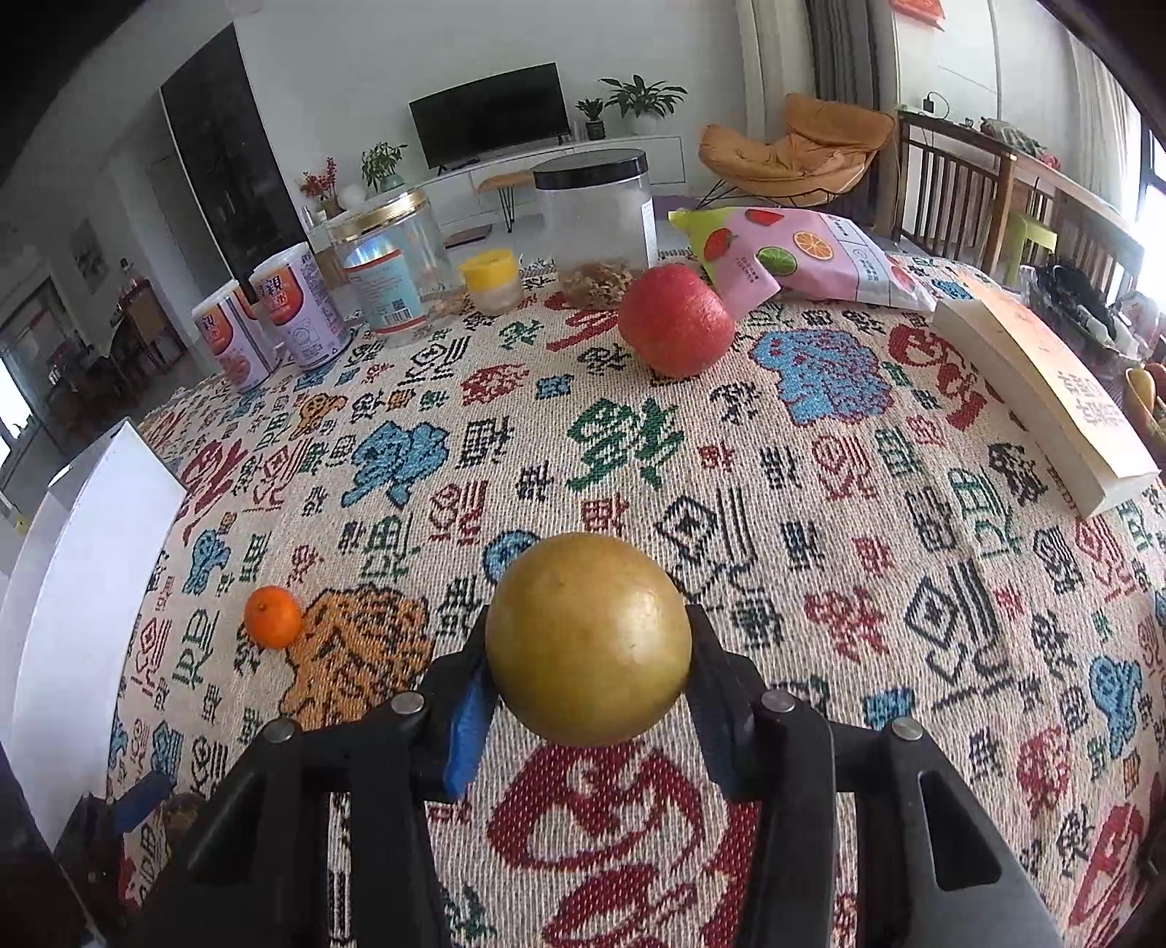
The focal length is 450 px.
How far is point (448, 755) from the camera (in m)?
0.06
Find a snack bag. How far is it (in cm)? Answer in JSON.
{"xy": [755, 254], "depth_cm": 25.8}
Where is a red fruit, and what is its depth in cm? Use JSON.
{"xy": [674, 321], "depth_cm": 21.5}
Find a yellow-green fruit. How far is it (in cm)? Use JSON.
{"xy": [589, 639], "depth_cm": 8.2}
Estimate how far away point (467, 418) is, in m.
0.27
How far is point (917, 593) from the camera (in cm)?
14.9
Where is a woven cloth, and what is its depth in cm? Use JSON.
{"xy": [864, 521], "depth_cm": 17.6}
